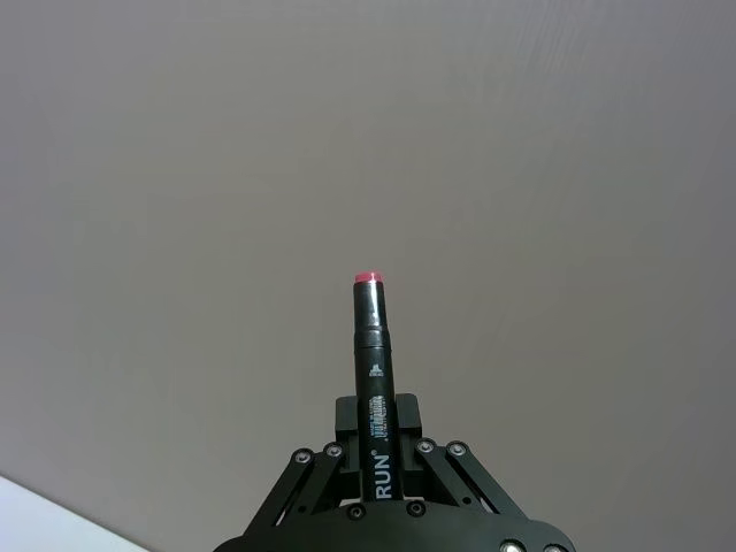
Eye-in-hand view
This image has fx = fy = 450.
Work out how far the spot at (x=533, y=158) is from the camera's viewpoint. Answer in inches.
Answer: 9.0 inches, roughly.
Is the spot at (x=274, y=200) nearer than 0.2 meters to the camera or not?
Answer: Nope
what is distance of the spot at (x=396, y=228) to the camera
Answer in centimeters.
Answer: The camera is 25.1 centimeters from the spot at (x=396, y=228).
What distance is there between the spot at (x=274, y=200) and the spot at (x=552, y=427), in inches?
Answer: Around 7.9 inches.
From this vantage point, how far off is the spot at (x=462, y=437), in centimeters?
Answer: It's roughly 25.3 centimeters from the lens.
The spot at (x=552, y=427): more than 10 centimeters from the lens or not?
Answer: Yep
